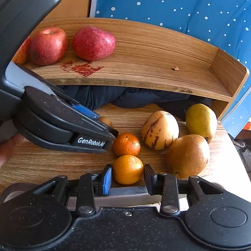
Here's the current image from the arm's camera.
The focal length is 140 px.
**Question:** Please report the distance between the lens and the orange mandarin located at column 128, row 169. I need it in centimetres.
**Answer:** 14.2 cm

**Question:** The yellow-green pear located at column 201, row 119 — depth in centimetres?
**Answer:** 20.0 cm

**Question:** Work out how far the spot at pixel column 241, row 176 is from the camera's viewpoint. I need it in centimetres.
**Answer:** 18.4 cm

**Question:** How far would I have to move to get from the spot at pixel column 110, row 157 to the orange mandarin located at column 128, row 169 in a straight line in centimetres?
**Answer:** 4.7 cm

